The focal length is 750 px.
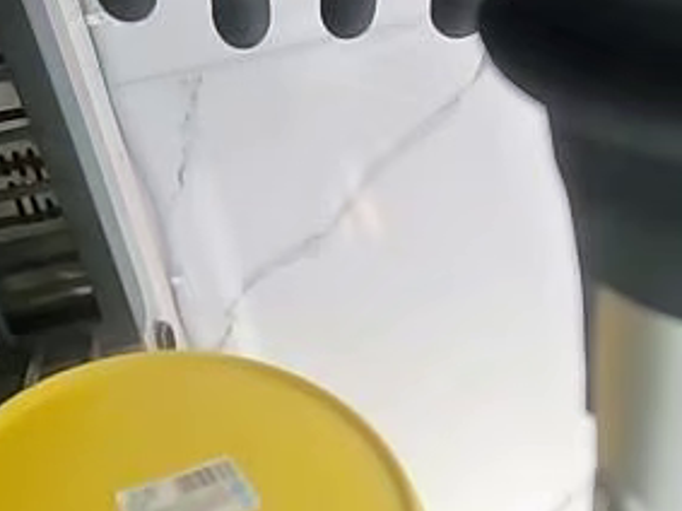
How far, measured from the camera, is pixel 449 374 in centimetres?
71.0

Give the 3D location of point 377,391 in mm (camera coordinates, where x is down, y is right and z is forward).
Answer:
(123, 32, 703)

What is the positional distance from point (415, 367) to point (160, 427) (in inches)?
15.93

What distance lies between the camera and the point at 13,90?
34.8cm

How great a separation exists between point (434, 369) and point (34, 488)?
46.3 cm

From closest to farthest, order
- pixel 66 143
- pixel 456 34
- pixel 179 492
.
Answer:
1. pixel 456 34
2. pixel 179 492
3. pixel 66 143

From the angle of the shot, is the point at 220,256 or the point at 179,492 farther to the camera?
the point at 220,256

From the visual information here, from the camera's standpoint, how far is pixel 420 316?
671mm

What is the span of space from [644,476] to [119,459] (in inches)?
10.36

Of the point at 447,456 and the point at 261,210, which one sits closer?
the point at 261,210

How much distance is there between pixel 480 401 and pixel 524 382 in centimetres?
4.6

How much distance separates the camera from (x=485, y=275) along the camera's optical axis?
0.662m

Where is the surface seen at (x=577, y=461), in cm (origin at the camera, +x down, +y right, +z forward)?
(21.2, 24.5, 80.1)

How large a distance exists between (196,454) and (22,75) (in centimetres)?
18.7

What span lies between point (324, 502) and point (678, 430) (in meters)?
0.248

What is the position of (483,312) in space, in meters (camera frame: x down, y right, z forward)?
(0.050, 0.127, 0.681)

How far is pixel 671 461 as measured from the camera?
7.0 centimetres

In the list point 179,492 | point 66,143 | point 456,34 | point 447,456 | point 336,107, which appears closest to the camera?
point 456,34

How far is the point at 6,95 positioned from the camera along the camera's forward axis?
1.146 ft

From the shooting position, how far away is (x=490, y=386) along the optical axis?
72.7cm

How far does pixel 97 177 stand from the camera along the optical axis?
392 millimetres

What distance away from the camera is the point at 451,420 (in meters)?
0.738
